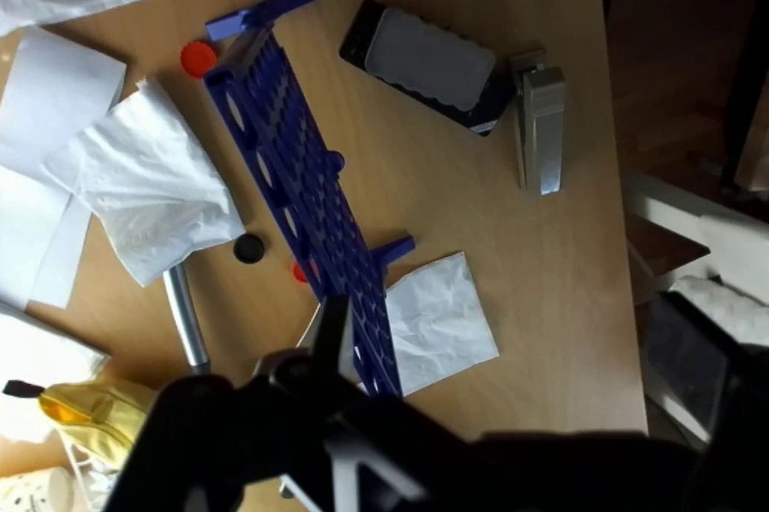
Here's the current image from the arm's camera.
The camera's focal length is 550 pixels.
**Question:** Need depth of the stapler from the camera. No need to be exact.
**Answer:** 501 mm

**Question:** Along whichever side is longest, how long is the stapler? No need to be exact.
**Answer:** 137 mm

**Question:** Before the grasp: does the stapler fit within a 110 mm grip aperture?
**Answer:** yes

